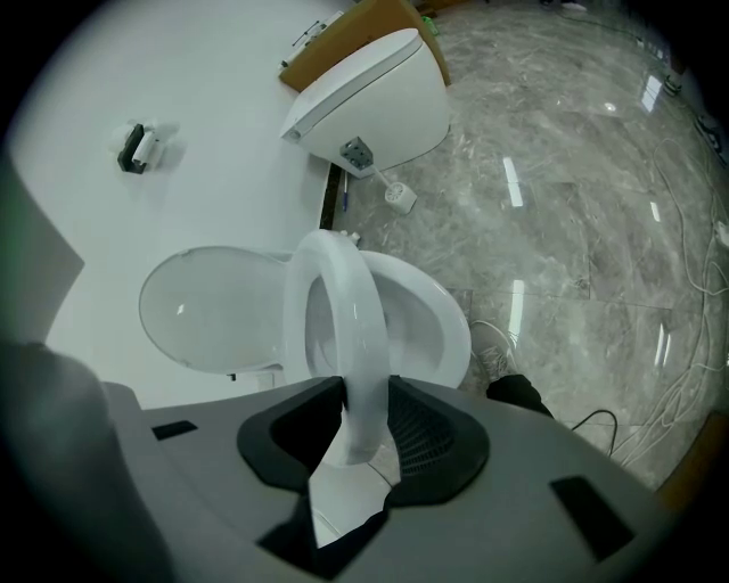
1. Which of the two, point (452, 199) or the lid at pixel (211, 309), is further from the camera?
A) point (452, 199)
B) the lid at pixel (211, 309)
A
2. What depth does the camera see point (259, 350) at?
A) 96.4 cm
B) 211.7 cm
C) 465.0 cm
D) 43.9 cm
D
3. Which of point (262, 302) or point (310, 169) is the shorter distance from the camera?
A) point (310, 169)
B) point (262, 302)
B
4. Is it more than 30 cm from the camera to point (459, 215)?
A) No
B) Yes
B
